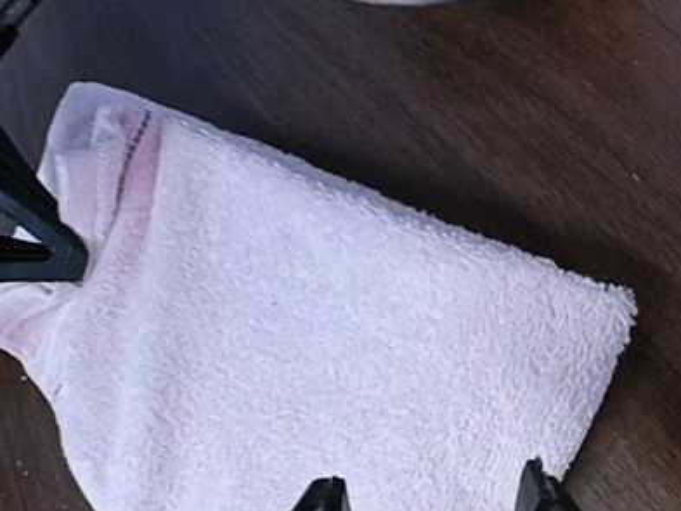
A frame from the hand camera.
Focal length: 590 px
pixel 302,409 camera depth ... 174 millimeters
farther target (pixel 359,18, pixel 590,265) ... Pixel 359,18
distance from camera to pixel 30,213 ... 211 millimeters
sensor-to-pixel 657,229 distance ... 139 millimeters
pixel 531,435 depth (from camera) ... 135 millimeters
